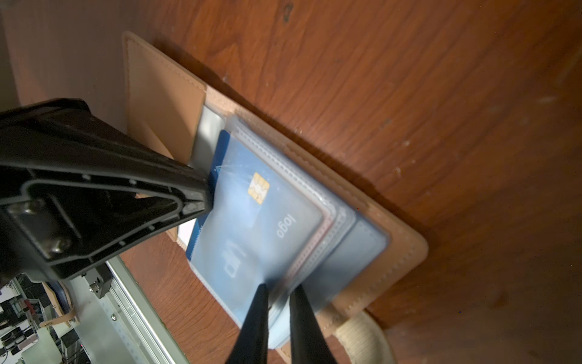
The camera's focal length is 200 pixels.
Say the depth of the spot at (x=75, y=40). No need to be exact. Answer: 0.15m
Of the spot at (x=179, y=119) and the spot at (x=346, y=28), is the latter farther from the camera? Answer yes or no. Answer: no
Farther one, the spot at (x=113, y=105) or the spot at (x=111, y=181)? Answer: the spot at (x=113, y=105)
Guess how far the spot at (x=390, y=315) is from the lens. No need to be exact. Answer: 0.08m
